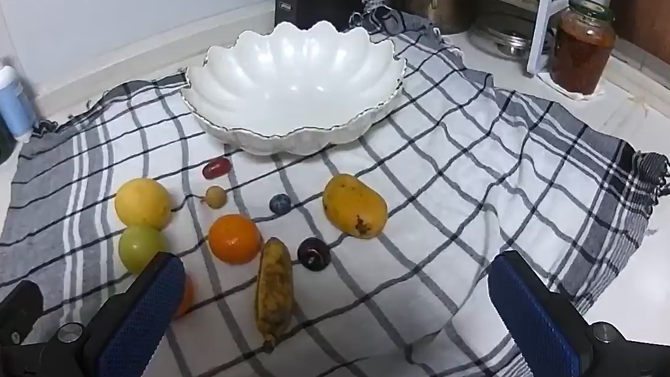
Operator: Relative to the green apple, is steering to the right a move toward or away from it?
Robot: away from
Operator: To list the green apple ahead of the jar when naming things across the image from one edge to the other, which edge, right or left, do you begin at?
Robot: left
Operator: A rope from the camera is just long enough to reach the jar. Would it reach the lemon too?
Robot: yes
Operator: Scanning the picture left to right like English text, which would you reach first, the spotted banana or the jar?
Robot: the spotted banana
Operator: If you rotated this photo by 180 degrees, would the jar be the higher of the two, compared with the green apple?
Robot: no
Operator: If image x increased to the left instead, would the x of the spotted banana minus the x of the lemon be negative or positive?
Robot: negative
